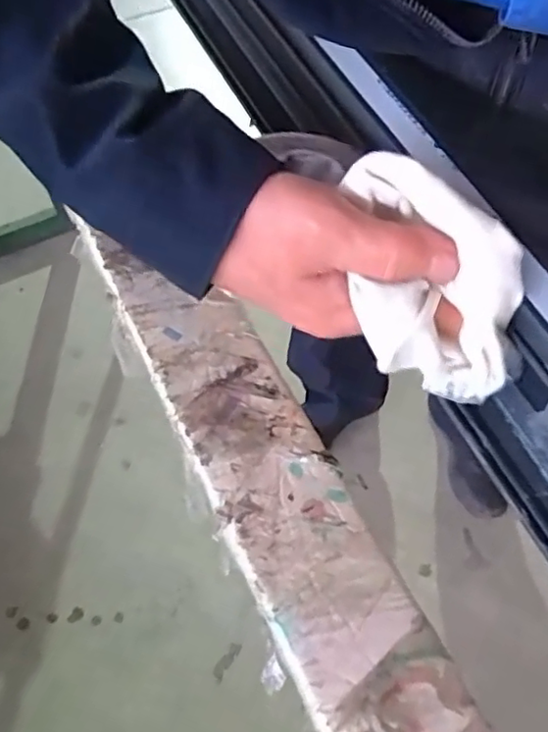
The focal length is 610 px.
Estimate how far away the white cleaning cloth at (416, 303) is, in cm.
26.3
